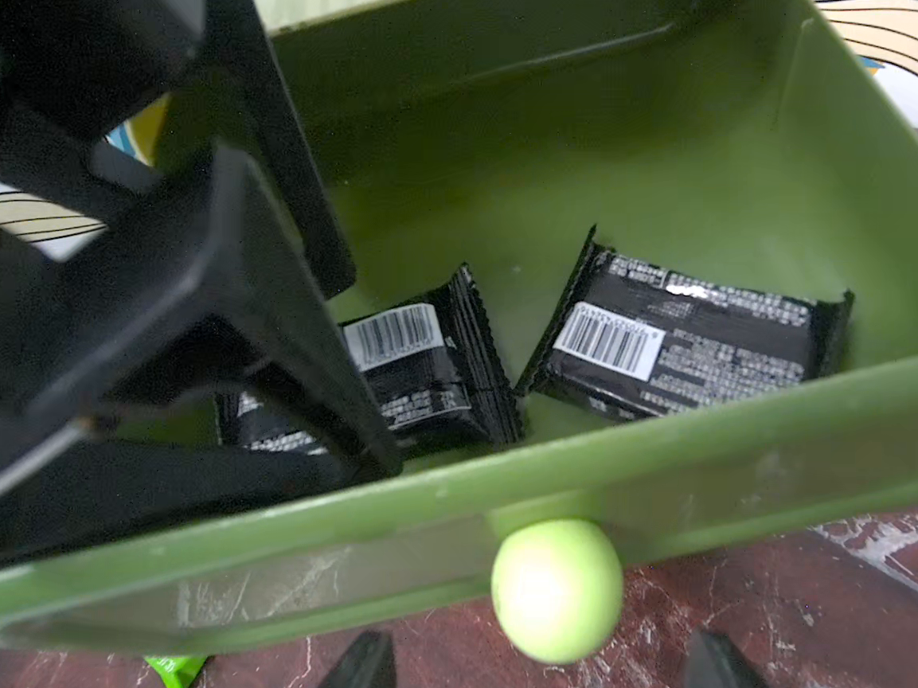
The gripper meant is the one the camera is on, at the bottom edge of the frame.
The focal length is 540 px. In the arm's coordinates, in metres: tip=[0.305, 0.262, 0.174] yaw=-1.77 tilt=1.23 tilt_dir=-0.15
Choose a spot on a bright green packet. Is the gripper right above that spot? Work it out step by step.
Bright green packet: at (175, 686)
Spot straight below the gripper: (540, 658)
Offset right in the picture ≈ -0.196 m
Offset up in the picture ≈ 0.038 m, after correcting for the viewing angle (in raw pixels, the point is below the landing spot)
Picture right, in the arm's axes = (cos(yaw), sin(yaw)) = (cos(-1.77), sin(-1.77)) = (-0.198, -0.980)
Picture up, in the arm's axes = (-sin(yaw), cos(yaw)) = (0.980, -0.198)
Move = offset right * picture right + offset up * picture up = -0.196 * (-0.198, -0.980) + 0.038 * (0.980, -0.198) = (0.076, 0.185) m
Goal = tip + move = (0.305, 0.262) + (0.076, 0.185) = (0.381, 0.447) m
Distance to move = sqrt(0.076^2 + 0.185^2) = 0.200 m
Lined up (within 0.02 m)? 0.200 >= 0.02, so no
